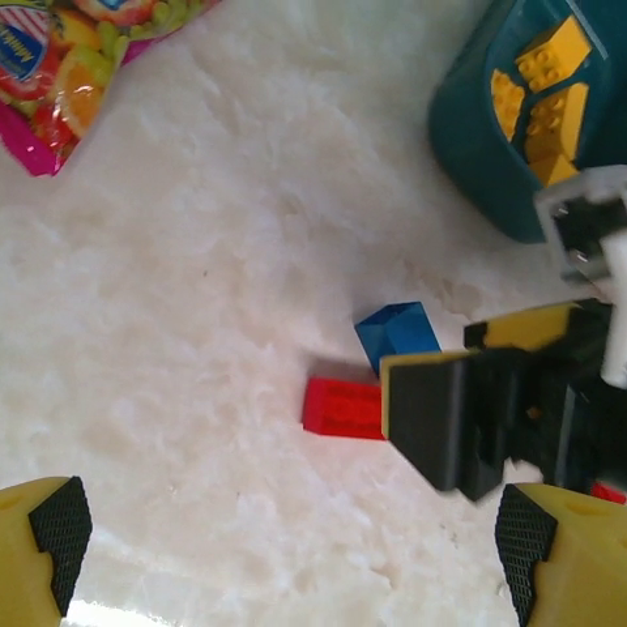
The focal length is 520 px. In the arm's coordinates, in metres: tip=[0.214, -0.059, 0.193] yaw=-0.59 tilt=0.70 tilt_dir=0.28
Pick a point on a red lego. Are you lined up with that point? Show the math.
Red lego: at (344, 406)
Where the gripper would land if lowered straight down: (117, 403)
Error right in the image ≈ 0.121 m
Error up in the image ≈ -0.004 m
Image right, in the arm's axes = (cos(yaw), sin(yaw)) = (cos(-0.59), sin(-0.59)) = (0.831, -0.556)
Image up, in the arm's axes = (-sin(yaw), cos(yaw)) = (0.556, 0.831)
Move = error right * image right + error up * image up = 0.121 * (0.831, -0.556) + (-0.004) * (0.556, 0.831) = (0.098, -0.071) m
Target = tip + move = (0.214, -0.059) + (0.098, -0.071) = (0.312, -0.130) m
Distance to move = sqrt(0.098^2 + (-0.071)^2) = 0.121 m
Lined up (within 0.02 m)? 0.121 >= 0.02, so no
